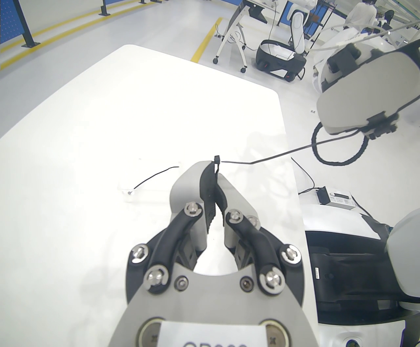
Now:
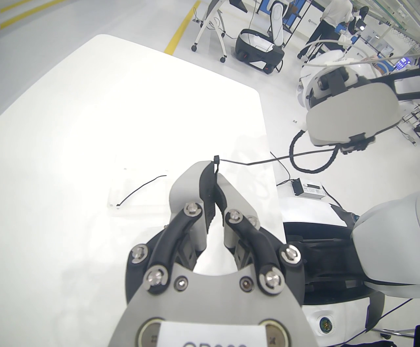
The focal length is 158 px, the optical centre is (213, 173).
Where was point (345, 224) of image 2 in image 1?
[378, 237]
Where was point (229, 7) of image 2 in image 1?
[249, 20]
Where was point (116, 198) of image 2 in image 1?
[129, 185]
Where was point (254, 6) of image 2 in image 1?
[274, 18]
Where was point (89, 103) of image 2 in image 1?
[113, 101]
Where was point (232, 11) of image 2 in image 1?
[253, 25]
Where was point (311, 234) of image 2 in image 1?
[339, 246]
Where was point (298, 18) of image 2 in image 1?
[319, 27]
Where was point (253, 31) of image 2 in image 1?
[273, 41]
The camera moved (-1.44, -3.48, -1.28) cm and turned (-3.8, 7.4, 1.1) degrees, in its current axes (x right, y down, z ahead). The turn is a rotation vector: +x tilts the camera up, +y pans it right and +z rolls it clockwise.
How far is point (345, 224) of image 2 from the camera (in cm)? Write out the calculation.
Same point in image 1: (378, 237)
Lens distortion: too large to triangulate
Estimated depth ≈ 72.9 cm
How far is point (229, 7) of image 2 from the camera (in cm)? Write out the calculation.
Same point in image 1: (249, 20)
Lens distortion: too large to triangulate
Estimated depth ≈ 347.1 cm
